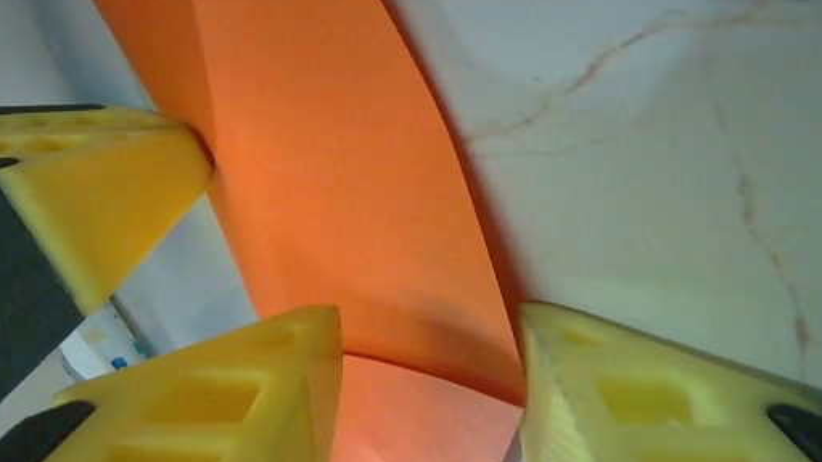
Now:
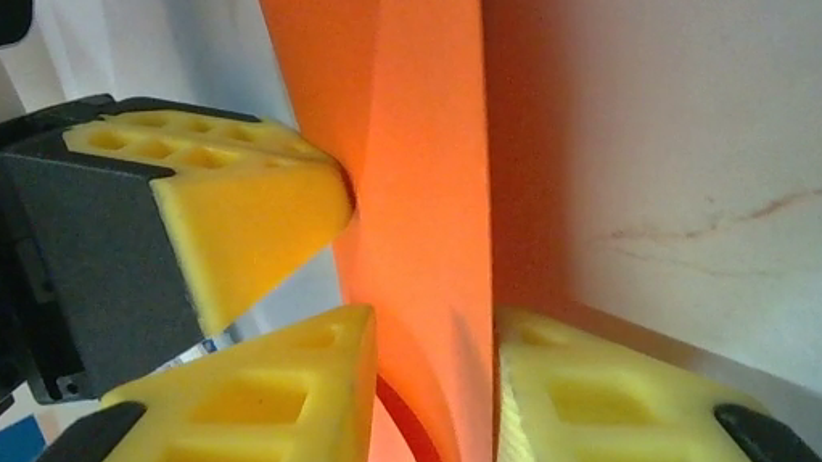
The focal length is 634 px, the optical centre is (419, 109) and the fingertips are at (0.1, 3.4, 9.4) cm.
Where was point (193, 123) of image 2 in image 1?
[30, 120]
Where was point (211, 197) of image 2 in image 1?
[61, 176]
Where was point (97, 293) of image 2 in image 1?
out of view
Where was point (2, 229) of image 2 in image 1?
out of view
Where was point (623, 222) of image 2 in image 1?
[469, 125]
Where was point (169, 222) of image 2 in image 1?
[21, 209]
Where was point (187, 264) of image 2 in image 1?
[49, 247]
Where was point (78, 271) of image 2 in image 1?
out of view
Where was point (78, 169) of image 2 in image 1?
out of view
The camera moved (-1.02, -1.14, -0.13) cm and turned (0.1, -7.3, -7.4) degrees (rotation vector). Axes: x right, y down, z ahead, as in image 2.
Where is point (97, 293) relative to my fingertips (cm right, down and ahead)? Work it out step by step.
Same point in image 1: out of view, so can't triangulate
Depth by eye ≈ 13.2 cm
Right of the camera = (x - centre x) * depth / focal length = (97 - 419) * 13.2 / 634 = -6.7 cm
Down from the camera = (y - centre y) * depth / focal length = (293 - 109) * 13.2 / 634 = 3.8 cm
Offset = (right, down, depth) - fingertips = (-6.7, 3.8, 13.2) - (0.1, 3.4, 9.4) = (-6.8, 0.4, 3.8) cm
Is that point where the fingertips would close? no
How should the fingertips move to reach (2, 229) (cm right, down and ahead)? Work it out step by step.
Same point in image 1: out of view, so can't triangulate
Depth by eye ≈ 13.6 cm
Right of the camera ≈ -9.1 cm
Down from the camera ≈ 2.6 cm
Offset = (right, down, depth) - fingertips = (-9.1, 2.6, 13.6) - (0.1, 3.4, 9.4) = (-9.2, -0.8, 4.2) cm
Is that point where the fingertips would close? no
